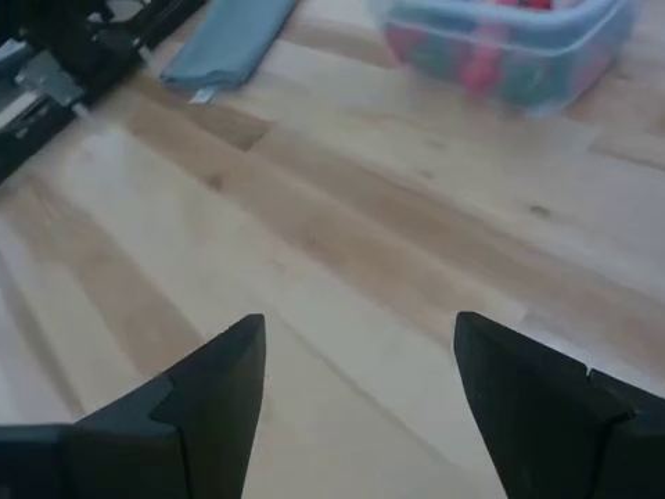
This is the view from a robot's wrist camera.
Going straight from the surface at (286, 294) to the surface at (281, 451) covers 9.8 cm.
Measured from the camera, the surface at (247, 352) is 8.5 cm away.
The straight-line distance between the surface at (247, 352) and the surface at (464, 29) is 26.9 cm.
